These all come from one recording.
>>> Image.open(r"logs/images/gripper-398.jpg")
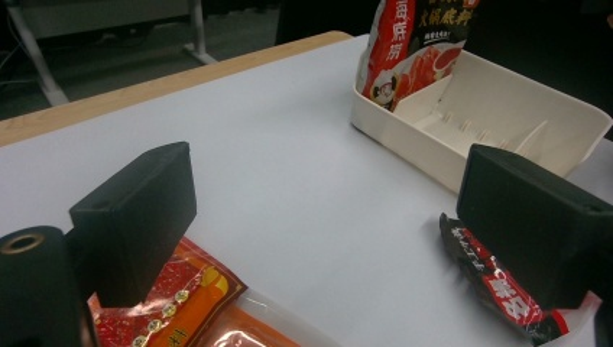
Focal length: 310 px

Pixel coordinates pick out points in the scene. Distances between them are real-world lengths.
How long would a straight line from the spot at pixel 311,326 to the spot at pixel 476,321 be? My estimate is 12.8 cm.
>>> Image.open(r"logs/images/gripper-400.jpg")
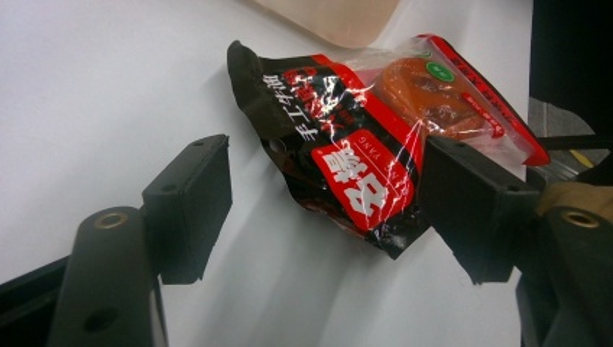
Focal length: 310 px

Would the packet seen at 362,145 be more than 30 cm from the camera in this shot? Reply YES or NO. NO
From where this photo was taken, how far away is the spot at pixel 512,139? Approximately 16.4 cm.
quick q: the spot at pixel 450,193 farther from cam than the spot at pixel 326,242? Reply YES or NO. NO
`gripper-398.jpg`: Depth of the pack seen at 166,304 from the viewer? 20.7 cm.
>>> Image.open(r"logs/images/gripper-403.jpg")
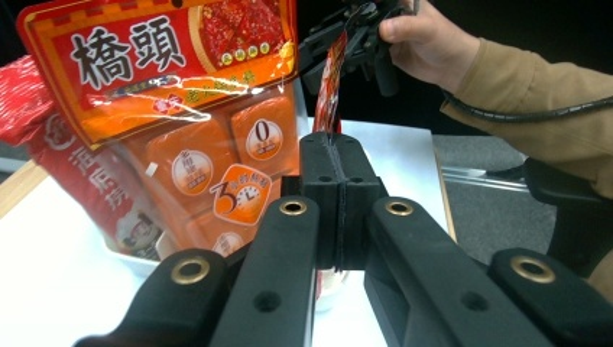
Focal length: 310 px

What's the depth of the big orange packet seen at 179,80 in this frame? 22.7 cm, roughly.
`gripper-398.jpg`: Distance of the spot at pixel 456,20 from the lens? That's 35.5 cm.
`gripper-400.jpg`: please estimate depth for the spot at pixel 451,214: Roughly 9.1 cm.
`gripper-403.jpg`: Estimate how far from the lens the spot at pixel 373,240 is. 8.0 cm or so.
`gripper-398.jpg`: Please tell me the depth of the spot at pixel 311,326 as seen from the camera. Around 22.0 cm.
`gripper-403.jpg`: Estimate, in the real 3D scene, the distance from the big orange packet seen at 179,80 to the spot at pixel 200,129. Somewhere around 3.8 cm.
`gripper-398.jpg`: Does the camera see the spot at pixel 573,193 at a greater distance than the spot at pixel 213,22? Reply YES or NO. NO
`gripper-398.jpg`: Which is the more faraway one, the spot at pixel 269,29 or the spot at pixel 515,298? Looks like the spot at pixel 269,29.
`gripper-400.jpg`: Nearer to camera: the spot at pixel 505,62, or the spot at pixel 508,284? That's the spot at pixel 508,284.
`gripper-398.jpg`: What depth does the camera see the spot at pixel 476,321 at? I'd say 23.8 cm.
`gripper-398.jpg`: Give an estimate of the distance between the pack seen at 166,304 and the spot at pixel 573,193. I'd say 22.1 cm.
